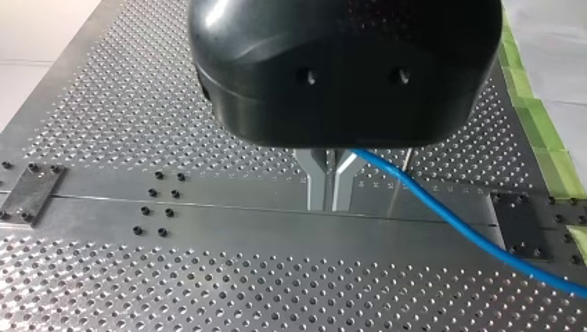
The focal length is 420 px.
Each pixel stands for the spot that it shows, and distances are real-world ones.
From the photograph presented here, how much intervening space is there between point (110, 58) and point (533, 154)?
2.350 feet

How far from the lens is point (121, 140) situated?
620 mm

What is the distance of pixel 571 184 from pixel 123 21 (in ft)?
2.718

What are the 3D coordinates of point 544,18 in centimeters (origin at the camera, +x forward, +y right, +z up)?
(89.4, 52.3, 34.1)

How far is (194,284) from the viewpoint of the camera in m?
0.474

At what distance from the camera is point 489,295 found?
0.473m

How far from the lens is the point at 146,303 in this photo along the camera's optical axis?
0.458m

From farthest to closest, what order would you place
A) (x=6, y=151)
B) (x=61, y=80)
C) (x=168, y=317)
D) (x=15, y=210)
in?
1. (x=61, y=80)
2. (x=6, y=151)
3. (x=15, y=210)
4. (x=168, y=317)

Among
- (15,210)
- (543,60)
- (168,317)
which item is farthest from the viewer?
(543,60)

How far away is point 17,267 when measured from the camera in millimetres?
482

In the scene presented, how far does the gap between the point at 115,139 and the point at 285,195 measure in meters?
0.272

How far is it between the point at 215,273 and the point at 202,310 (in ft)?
0.143

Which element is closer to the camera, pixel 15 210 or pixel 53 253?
pixel 53 253

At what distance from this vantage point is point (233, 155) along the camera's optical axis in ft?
1.987

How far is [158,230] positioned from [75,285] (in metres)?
0.105

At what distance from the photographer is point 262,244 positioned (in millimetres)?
510

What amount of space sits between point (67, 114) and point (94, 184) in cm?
16.6

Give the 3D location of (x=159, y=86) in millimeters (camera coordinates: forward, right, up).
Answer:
(706, -232, 155)

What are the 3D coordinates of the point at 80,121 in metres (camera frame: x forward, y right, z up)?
(0.645, -0.332, 0.089)

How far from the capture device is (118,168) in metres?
0.585

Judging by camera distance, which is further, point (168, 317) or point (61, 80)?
point (61, 80)

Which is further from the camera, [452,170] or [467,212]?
[452,170]

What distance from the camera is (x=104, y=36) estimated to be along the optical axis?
0.797m
